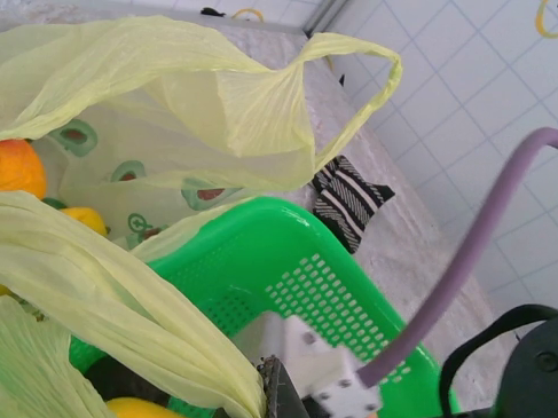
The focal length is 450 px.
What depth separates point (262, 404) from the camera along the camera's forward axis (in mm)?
72

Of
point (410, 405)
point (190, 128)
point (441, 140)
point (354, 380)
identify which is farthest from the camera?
point (441, 140)

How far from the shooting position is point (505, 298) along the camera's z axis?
2.471 ft

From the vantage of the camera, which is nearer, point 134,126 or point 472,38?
point 134,126

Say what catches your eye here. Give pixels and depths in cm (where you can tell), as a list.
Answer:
- striped cloth (346, 200): 58.5 cm
- small yellow fruit (85, 220)
- orange fruit (8, 166): 29.1 cm
- plastic bag (118, 92)

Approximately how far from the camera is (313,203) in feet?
1.880

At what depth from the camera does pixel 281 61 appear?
2.399 ft

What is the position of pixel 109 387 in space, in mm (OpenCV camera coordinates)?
(-106, 112, 270)

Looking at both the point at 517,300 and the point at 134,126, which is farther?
the point at 517,300

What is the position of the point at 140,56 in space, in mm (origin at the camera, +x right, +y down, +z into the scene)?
(-66, -73, 214)

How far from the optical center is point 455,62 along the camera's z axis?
74.7 centimetres

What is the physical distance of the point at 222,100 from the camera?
269 millimetres

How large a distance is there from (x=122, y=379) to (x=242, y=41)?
55.7cm

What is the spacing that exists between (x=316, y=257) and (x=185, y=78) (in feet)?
0.647

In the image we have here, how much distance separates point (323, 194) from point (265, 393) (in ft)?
1.635

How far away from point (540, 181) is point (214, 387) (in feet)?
2.420

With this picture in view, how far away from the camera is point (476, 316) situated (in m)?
0.642

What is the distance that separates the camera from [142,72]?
211mm
